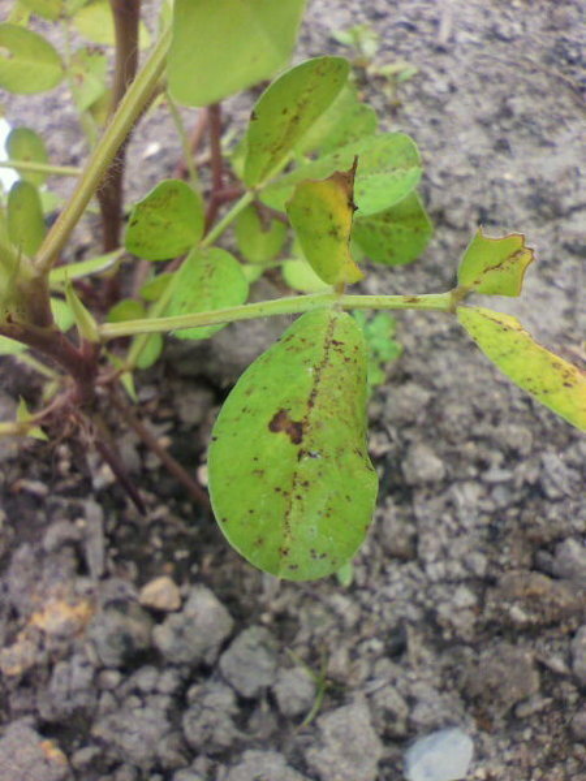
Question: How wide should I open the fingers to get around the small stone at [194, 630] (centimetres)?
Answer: ~1.4 centimetres

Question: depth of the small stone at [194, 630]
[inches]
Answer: ~10.6 inches

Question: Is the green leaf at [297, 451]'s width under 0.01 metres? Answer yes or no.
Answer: no

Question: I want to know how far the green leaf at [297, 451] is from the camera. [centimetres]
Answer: ~18.0 centimetres

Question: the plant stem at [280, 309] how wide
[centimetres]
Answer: ~0.3 centimetres

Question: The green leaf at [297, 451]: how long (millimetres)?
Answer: ~43 millimetres

